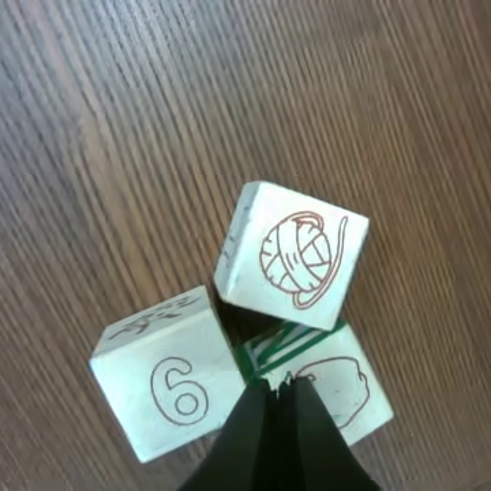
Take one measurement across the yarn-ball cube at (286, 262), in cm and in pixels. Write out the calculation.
Real span: about 3.0 cm
Edges: (269, 314), (309, 197)
Span in pixels = sqrt((309 - 269)^2 + (314 - 197)^2) = 124 px
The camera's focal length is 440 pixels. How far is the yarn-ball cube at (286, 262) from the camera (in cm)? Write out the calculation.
Depth = focal length * real span / span in pixels = 440 * 3.0 / 124 = 10.6 cm
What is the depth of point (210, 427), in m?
0.106
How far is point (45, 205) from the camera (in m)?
0.120
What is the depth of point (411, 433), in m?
0.152
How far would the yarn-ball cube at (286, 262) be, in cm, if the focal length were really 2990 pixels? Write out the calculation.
Depth = focal length * real span / span in pixels = 2990 * 3.0 / 124 = 72.3 cm
